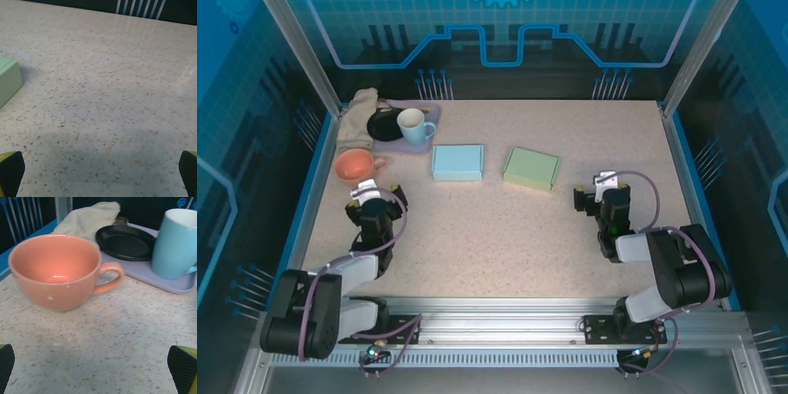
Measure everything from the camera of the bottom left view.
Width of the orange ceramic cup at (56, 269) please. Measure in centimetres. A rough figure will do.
11 cm
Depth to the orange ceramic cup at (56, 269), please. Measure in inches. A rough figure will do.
10 in
